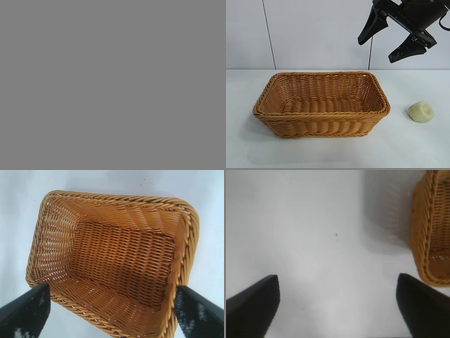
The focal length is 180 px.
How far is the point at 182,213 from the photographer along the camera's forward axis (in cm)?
19.8

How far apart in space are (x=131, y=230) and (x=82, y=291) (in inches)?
5.54

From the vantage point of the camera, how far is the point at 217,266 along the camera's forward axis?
25.7 cm

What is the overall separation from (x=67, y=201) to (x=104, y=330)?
22.4 cm

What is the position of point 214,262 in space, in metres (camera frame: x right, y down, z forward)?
(0.145, 0.019, 0.259)

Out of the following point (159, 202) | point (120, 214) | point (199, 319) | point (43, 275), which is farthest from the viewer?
point (43, 275)

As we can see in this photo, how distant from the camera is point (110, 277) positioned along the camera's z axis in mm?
338

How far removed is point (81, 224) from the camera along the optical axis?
0.391 metres

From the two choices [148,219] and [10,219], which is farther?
[10,219]

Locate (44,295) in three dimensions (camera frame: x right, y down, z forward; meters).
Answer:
(-0.042, 0.028, 0.110)

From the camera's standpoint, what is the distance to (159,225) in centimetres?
27.0

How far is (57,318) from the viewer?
0.414 m

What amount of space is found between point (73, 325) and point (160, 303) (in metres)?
0.206

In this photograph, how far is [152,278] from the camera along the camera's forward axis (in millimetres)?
294

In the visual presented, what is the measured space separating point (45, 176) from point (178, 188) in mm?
354

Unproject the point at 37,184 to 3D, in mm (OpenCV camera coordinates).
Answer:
(-204, -179, 492)

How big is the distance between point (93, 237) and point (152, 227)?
132mm

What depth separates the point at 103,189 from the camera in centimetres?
36.9

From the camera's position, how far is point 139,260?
12.19 inches

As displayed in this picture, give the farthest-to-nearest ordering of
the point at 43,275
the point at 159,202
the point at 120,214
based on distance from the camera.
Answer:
the point at 43,275 > the point at 120,214 > the point at 159,202

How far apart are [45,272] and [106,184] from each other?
8.53 inches

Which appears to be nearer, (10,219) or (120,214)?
(120,214)
